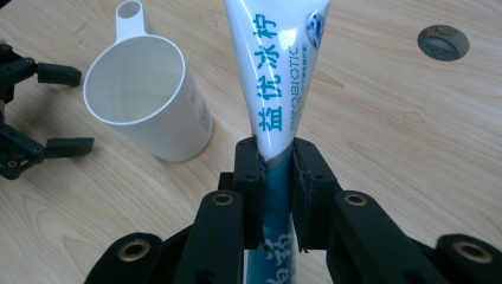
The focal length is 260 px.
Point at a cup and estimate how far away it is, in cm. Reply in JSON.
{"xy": [141, 95], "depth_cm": 23.4}
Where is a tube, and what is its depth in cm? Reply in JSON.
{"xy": [276, 26], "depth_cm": 7.9}
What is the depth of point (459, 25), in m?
0.28
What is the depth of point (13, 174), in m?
0.22
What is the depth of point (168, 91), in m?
0.25
